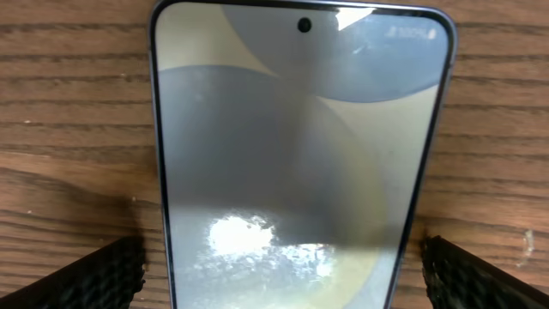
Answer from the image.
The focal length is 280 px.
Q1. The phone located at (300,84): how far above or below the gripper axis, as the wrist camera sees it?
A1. up 0.056 meters

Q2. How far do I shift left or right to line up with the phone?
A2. right 0.008 meters

